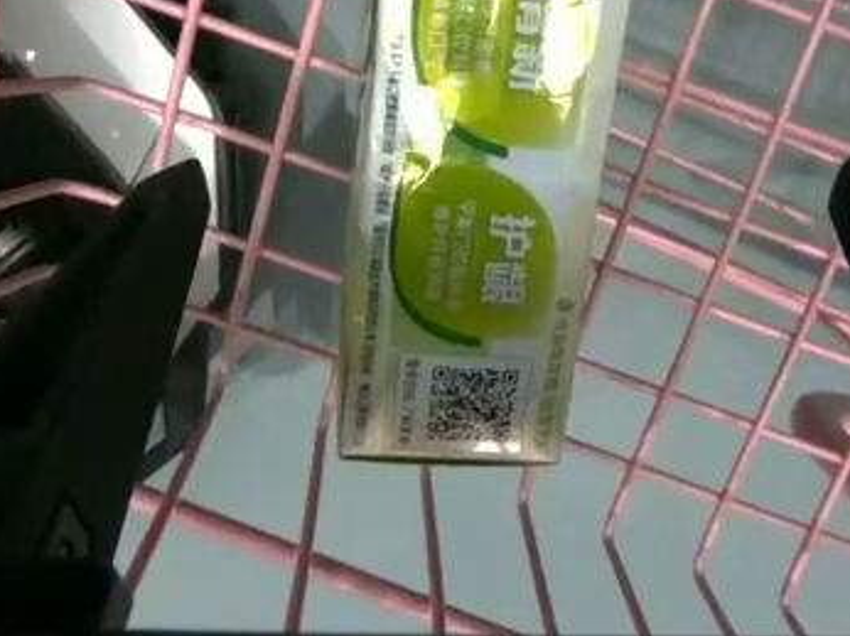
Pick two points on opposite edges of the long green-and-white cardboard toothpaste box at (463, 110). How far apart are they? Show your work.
Actual span ≈ 4.4 cm
Endpoints: (366, 102), (608, 124)
Span in pixels = √((608 - 366)² + (124 - 102)²) = 243 px
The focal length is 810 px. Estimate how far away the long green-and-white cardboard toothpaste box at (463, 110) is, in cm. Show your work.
Distance from the camera = focal length · actual span / span in pixels = 810 · 4.4 / 243 = 14.7 cm
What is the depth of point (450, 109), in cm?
14.0
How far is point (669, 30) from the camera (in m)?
0.738
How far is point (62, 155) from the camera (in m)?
0.584
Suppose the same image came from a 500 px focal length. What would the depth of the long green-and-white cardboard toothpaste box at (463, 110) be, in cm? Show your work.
Distance from the camera = focal length · actual span / span in pixels = 500 · 4.4 / 243 = 9.1 cm
